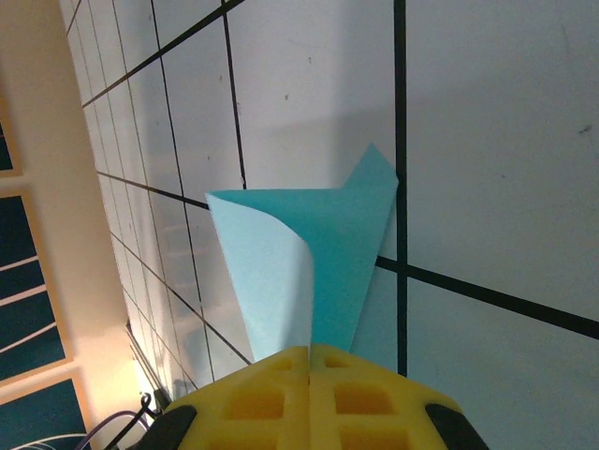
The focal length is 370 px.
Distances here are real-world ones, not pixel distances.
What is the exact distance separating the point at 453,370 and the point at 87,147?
0.681 meters

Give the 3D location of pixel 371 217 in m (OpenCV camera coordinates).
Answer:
(0.022, -0.004, 0.115)

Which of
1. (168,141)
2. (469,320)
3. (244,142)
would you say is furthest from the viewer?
(168,141)

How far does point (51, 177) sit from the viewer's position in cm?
60.6

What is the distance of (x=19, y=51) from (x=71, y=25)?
0.141m

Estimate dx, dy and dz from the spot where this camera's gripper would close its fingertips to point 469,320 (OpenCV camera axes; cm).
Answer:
(4.5, -0.9, 0.8)

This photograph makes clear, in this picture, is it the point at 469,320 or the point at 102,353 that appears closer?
the point at 469,320

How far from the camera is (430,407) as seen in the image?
61mm

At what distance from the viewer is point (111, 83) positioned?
1.236 ft

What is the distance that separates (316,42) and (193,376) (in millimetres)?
346

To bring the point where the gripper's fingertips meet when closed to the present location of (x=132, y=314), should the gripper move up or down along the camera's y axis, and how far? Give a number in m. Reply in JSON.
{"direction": "down", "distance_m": 0.112}

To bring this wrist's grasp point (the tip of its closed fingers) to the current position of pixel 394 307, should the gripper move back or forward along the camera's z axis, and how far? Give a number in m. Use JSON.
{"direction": "forward", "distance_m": 0.030}

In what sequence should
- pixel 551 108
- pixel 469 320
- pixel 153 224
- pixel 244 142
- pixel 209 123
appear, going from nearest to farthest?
pixel 551 108 < pixel 469 320 < pixel 244 142 < pixel 209 123 < pixel 153 224

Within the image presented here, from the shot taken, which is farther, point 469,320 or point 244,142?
point 244,142

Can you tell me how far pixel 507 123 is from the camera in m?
0.082

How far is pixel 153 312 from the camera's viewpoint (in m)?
0.470

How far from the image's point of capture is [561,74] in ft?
0.236

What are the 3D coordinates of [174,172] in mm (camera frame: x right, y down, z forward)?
(-94, -42, 277)

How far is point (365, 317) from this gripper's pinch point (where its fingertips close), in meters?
0.048

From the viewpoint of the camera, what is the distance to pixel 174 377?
17.98 inches

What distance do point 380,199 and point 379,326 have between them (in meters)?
0.047

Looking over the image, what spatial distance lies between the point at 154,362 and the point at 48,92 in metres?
0.456

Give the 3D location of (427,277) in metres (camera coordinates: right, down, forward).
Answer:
(0.038, 0.014, 0.109)

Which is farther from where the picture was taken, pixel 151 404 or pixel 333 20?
pixel 151 404

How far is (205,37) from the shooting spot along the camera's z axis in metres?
0.189

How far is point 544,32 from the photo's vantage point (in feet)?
0.237

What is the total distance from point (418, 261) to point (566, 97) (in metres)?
0.055
